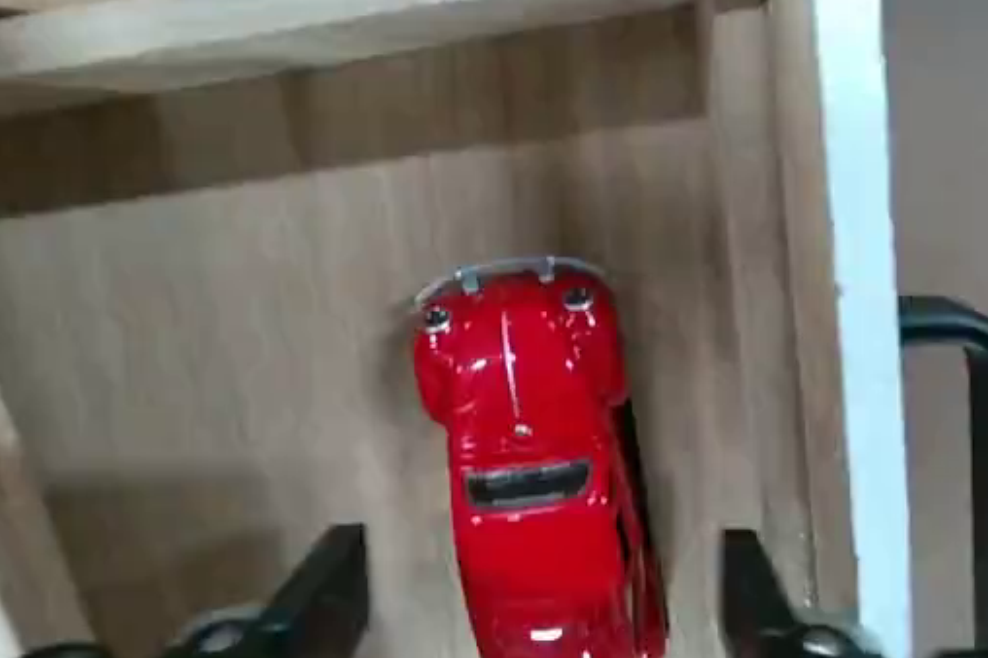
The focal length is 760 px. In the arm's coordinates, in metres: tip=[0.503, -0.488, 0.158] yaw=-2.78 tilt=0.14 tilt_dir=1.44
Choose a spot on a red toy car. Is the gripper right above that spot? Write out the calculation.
Red toy car: at (537, 501)
Spot straight below the gripper: (548, 551)
Offset right in the picture ≈ -0.002 m
Offset up in the picture ≈ 0.012 m
Picture right, in the arm's axes = (cos(yaw), sin(yaw)) = (cos(-2.78), sin(-2.78)) = (-0.935, -0.354)
Picture up, in the arm's axes = (-sin(yaw), cos(yaw)) = (0.354, -0.935)
Move = offset right × picture right + offset up × picture up = -0.002 × (-0.935, -0.354) + 0.012 × (0.354, -0.935) = (0.006, -0.011) m
Goal = tip + move = (0.503, -0.488) + (0.006, -0.011) = (0.509, -0.499) m
Distance to move = √(0.006² + (-0.011)²) = 0.013 m
Lined up (within 0.02 m)? 0.013 < 0.02, so yes
